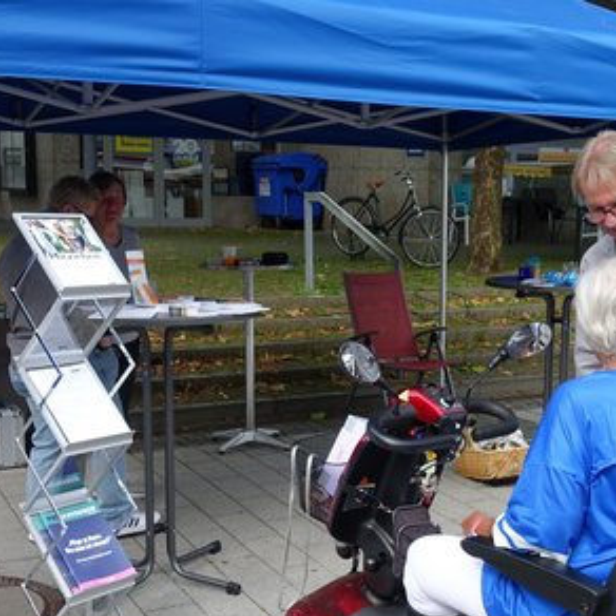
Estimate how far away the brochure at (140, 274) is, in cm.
419.9
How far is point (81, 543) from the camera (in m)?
2.72
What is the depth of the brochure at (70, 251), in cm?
271.7
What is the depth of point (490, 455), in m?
4.88
